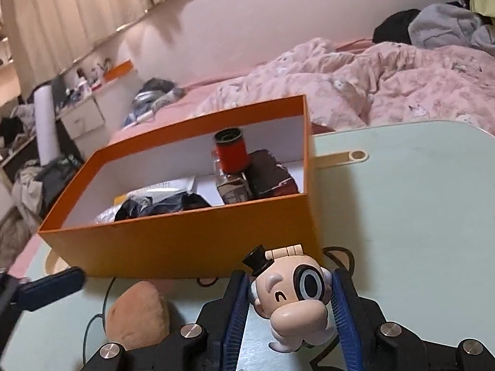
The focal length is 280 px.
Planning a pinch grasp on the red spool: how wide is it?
2.1 cm

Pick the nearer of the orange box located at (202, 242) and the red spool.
the orange box

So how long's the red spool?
3.3 cm

